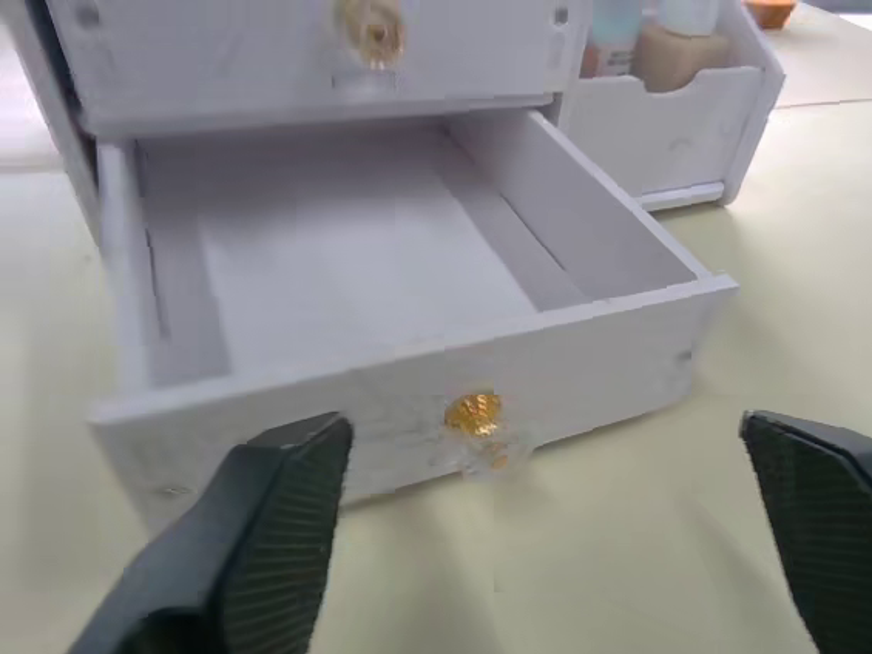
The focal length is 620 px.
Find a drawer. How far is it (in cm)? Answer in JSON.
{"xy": [372, 273], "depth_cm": 21.2}
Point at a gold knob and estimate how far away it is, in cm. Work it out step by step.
Pixel: (372, 23)
Edge pixels: (346, 34), (403, 34)
Size in the image = 403 − 346 = 57 px
Physical size ≈ 1.6 cm
Distance = focal length × physical size ÷ size in the image = 620 × 1.6 ÷ 57 = 17.4 cm
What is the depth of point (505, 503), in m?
0.167
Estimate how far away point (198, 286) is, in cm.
19.7
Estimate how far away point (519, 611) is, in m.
0.146
